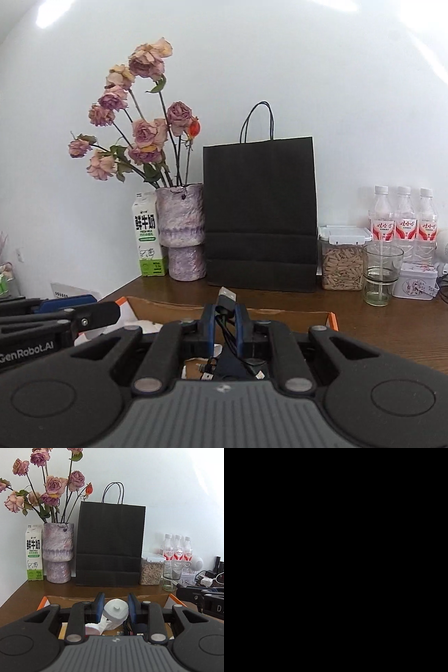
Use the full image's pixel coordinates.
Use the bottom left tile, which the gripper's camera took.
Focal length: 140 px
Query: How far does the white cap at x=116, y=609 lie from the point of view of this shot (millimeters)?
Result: 130 millimeters
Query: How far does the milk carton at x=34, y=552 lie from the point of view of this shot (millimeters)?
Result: 524 millimeters
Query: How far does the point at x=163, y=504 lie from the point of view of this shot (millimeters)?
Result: 626 millimeters
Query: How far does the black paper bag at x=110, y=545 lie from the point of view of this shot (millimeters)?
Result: 541 millimeters
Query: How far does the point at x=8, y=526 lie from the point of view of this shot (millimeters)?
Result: 567 millimeters
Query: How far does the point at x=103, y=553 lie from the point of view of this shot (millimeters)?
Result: 544 millimeters
